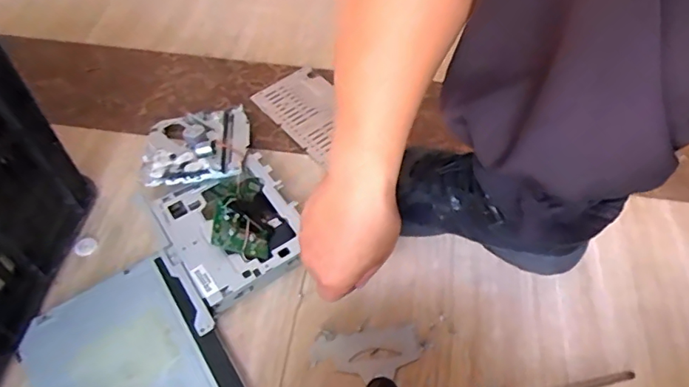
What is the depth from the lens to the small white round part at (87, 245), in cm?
52.6
